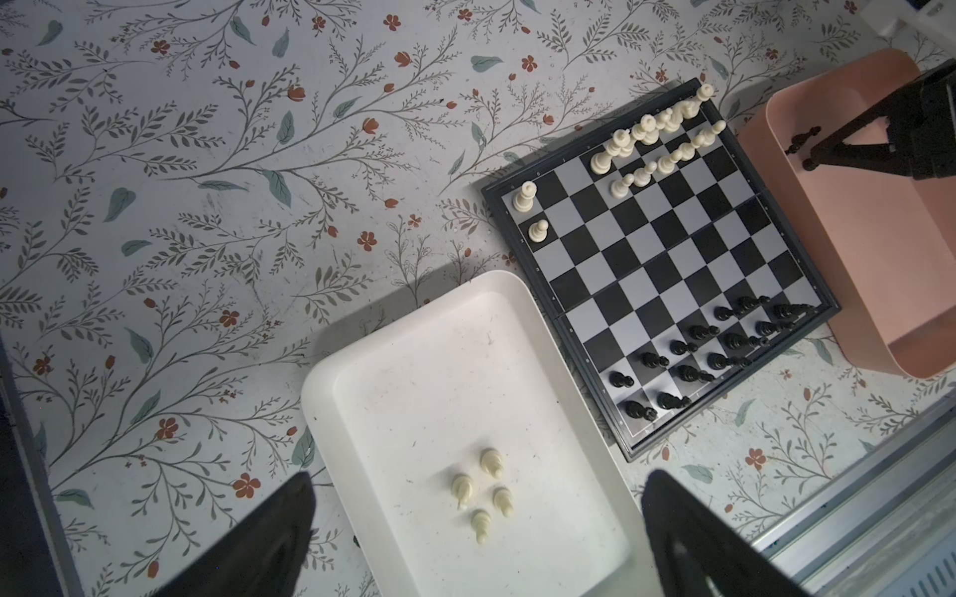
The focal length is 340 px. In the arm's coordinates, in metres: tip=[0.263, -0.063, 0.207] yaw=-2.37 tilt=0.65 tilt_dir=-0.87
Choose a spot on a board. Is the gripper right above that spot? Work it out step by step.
Board: at (635, 264)
Spot straight below the gripper: (461, 408)
Error right in the image ≈ 0.153 m
Error up in the image ≈ 0.117 m
Image right, in the arm's axes = (cos(yaw), sin(yaw)) = (cos(-2.37), sin(-2.37)) = (-0.717, -0.697)
Image up, in the arm's axes = (-sin(yaw), cos(yaw)) = (0.697, -0.717)
Move = error right * image right + error up * image up = 0.153 * (-0.717, -0.697) + 0.117 * (0.697, -0.717) = (-0.028, -0.191) m
Target = tip + move = (0.263, -0.063) + (-0.028, -0.191) = (0.235, -0.254) m
Distance to move = sqrt((-0.028)^2 + (-0.191)^2) = 0.193 m
Lined up (within 0.02 m)? 0.193 >= 0.02, so no
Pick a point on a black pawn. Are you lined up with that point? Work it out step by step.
Black pawn: at (622, 380)
Spot straight below the gripper: (461, 408)
Error right in the image ≈ 0.129 m
Error up in the image ≈ 0.022 m
Image right, in the arm's axes = (cos(yaw), sin(yaw)) = (cos(-2.37), sin(-2.37)) = (-0.717, -0.697)
Image up, in the arm's axes = (-sin(yaw), cos(yaw)) = (0.697, -0.717)
Move = error right * image right + error up * image up = 0.129 * (-0.717, -0.697) + 0.022 * (0.697, -0.717) = (-0.077, -0.106) m
Target = tip + move = (0.263, -0.063) + (-0.077, -0.106) = (0.186, -0.169) m
Distance to move = sqrt((-0.077)^2 + (-0.106)^2) = 0.131 m
Lined up (within 0.02 m)? 0.131 >= 0.02, so no
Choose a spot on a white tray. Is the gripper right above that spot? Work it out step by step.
White tray: at (456, 382)
Spot straight below the gripper: (461, 408)
Error right in the image ≈ -0.005 m
Error up in the image ≈ 0.020 m
Image right, in the arm's axes = (cos(yaw), sin(yaw)) = (cos(-2.37), sin(-2.37)) = (-0.717, -0.697)
Image up, in the arm's axes = (-sin(yaw), cos(yaw)) = (0.697, -0.717)
Move = error right * image right + error up * image up = -0.005 * (-0.717, -0.697) + 0.020 * (0.697, -0.717) = (0.018, -0.011) m
Target = tip + move = (0.263, -0.063) + (0.018, -0.011) = (0.281, -0.074) m
Distance to move = sqrt(0.018^2 + (-0.011)^2) = 0.021 m
Lined up (within 0.02 m)? 0.021 >= 0.02, so no
